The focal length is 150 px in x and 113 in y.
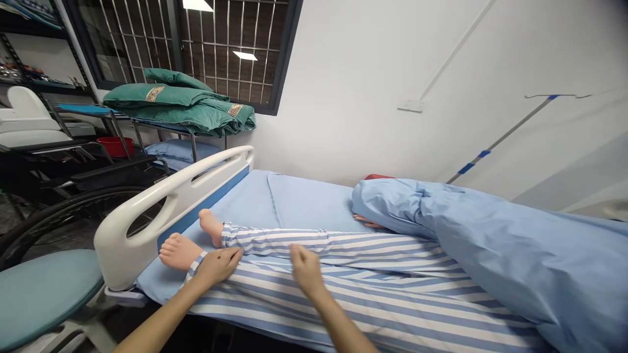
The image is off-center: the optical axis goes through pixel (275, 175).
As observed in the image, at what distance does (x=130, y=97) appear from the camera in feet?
3.01

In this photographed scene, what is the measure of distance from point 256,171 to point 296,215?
0.53 metres

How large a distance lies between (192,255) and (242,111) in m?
1.14

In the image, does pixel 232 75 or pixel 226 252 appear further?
pixel 232 75

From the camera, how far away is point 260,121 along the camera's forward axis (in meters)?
1.34

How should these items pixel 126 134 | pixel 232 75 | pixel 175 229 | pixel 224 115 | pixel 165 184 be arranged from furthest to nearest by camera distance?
pixel 232 75, pixel 126 134, pixel 224 115, pixel 175 229, pixel 165 184

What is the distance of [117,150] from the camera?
1390 millimetres

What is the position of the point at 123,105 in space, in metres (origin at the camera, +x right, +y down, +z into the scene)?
(-0.998, -0.611, 0.998)

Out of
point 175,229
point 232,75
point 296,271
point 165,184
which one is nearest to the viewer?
point 296,271

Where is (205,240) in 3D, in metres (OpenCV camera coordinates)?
(-0.241, 0.295, 0.526)

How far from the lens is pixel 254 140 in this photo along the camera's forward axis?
4.672ft

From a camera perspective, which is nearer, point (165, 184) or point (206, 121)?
point (165, 184)

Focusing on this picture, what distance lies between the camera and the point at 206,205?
0.61m

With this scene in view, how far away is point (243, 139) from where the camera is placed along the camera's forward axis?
1.51m

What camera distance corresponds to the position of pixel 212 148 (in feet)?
4.75

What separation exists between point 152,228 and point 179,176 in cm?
19.9

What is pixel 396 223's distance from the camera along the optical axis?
1.989ft

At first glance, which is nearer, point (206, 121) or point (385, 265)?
point (385, 265)

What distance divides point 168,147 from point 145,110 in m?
0.42

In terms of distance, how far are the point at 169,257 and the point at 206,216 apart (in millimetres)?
143

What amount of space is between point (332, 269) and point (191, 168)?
623mm

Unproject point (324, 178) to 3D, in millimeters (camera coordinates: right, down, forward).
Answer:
(391, 23, 1204)

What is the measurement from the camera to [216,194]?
677 mm
